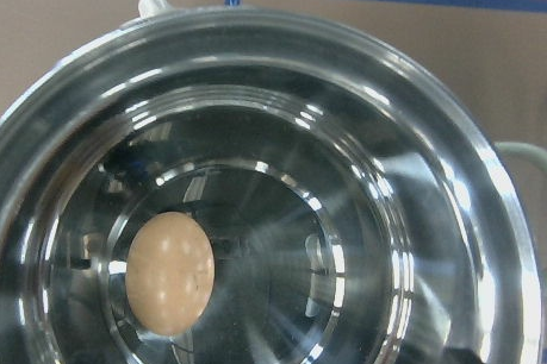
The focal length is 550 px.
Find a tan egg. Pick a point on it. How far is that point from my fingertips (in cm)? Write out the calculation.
Where the fingertips would meet: at (269, 361), depth ≈ 16.0 cm
Tan egg: at (169, 263), depth ≈ 27.9 cm
Ahead = object depth − fingertip depth = 27.9 − 16.0 = 11.9 cm
Right of the fingertips ≈ -4.2 cm
Down from the fingertips ≈ -0.6 cm
Distance = √(ahead² + right² + down²) = √(11.9² + (-4.2)² + (-0.6)²) = 12.6 cm
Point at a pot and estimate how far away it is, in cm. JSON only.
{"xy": [355, 204], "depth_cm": 29.2}
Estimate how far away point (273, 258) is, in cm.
30.6
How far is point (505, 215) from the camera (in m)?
0.22
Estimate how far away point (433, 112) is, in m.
0.22
